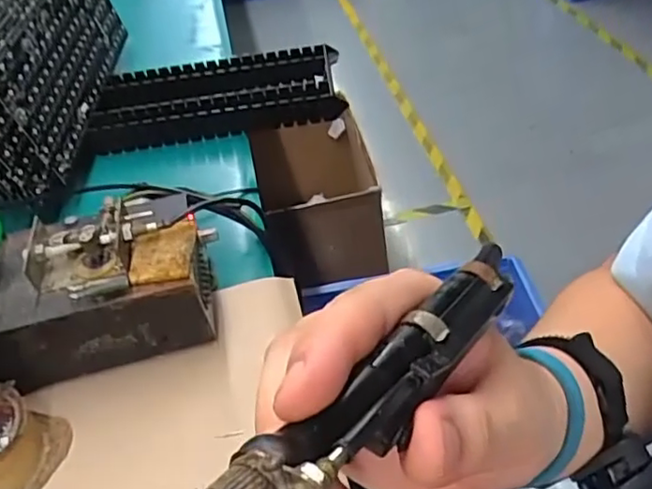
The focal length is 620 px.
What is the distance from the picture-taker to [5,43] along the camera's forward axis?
2.071ft

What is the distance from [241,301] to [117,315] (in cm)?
10.4

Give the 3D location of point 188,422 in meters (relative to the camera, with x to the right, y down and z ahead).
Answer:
(-0.094, 0.123, 0.430)

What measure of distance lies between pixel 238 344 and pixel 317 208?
0.72 meters

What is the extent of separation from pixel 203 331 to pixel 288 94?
0.34 meters

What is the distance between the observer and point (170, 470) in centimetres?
41.1

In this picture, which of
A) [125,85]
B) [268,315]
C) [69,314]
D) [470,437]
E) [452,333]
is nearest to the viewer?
[470,437]

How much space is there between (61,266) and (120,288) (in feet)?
0.21

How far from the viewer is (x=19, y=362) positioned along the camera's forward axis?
1.481 ft

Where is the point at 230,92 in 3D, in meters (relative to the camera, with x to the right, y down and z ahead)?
(-0.111, -0.179, 0.742)

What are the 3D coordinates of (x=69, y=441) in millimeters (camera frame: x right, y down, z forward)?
(-175, 136, 433)

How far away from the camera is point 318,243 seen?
48.47 inches

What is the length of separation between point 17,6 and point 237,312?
18.32 inches

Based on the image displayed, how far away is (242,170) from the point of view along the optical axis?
66.4cm

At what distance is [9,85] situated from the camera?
1.951 feet

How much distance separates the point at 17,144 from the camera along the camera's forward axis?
1.980 ft

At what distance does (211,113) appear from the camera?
69.7 centimetres

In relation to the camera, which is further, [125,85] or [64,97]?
[125,85]

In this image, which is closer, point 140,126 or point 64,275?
point 64,275

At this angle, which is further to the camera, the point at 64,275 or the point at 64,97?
the point at 64,97

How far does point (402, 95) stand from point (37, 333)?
185.3 cm

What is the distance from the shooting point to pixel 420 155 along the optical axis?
1.85m

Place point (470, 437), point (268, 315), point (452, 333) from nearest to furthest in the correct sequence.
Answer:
1. point (470, 437)
2. point (452, 333)
3. point (268, 315)
